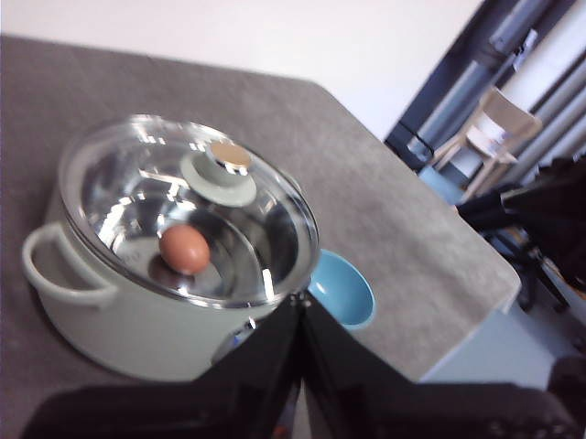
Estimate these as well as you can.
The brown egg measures 0.044 metres across.
